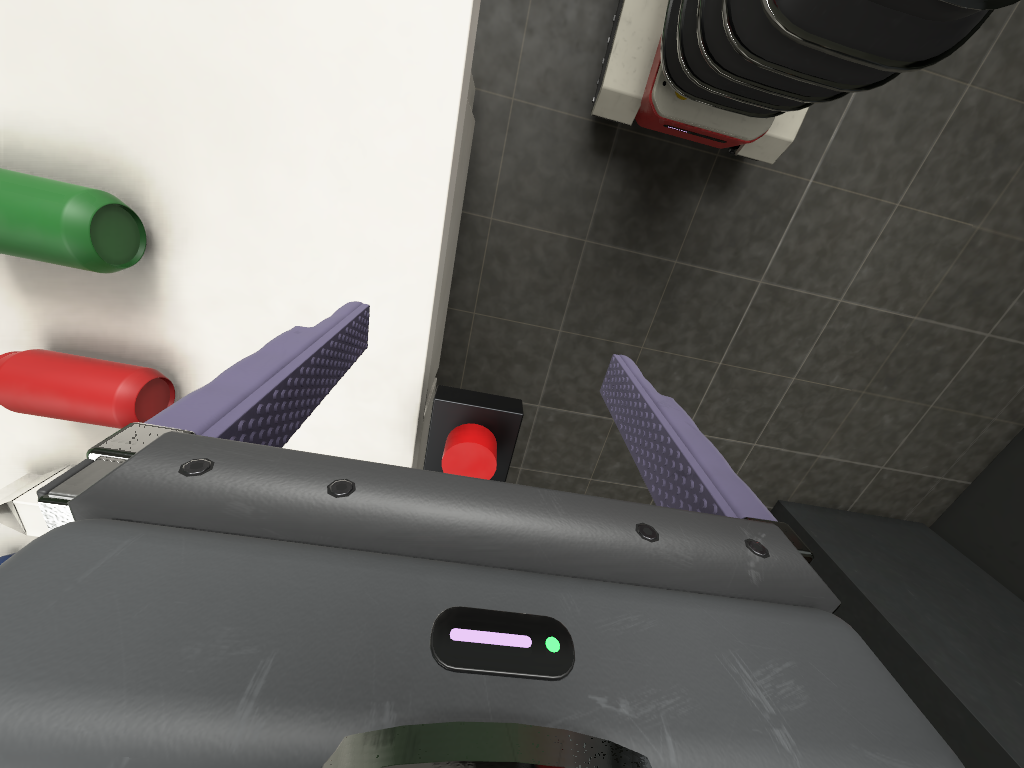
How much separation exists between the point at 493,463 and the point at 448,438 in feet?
0.169

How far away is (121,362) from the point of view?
37.9cm

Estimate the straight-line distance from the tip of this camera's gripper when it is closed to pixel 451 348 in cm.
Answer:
115.4

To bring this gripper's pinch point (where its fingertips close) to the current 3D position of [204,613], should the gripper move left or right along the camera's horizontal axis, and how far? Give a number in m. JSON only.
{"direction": "left", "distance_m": 0.026}

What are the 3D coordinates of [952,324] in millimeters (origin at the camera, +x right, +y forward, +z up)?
(1544, 1352, 209)

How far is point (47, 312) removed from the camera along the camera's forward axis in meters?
0.355

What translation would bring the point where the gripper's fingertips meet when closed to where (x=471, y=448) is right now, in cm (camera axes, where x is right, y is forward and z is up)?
(-2.7, 14.9, -7.8)

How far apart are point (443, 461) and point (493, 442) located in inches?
2.01

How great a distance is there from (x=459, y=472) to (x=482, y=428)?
0.047 meters

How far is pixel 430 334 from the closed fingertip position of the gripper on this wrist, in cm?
19.2

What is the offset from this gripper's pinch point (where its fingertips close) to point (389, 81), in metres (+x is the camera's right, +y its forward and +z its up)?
(-0.080, 0.080, 0.207)

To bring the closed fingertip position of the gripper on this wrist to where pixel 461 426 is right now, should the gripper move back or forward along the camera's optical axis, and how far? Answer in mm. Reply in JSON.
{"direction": "forward", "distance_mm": 172}

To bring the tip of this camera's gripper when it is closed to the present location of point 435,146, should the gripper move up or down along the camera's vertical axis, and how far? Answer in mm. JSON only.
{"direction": "up", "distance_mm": 171}

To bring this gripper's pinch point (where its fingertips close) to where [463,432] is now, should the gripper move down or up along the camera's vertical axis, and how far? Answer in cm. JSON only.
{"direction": "down", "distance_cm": 6.4}

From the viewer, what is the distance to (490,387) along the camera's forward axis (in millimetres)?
1411

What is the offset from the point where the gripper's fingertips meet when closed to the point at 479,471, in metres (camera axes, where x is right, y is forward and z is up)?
(-0.020, 0.161, -0.102)

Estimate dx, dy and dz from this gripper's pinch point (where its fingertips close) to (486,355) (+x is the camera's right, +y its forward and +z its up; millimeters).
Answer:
(-79, 1147, 82)

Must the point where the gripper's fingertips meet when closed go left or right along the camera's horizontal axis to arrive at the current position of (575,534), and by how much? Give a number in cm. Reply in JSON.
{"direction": "right", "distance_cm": 2.3}

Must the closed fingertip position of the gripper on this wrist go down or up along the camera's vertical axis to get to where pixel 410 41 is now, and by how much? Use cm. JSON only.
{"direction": "up", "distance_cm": 22.8}

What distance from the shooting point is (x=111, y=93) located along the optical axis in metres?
0.286
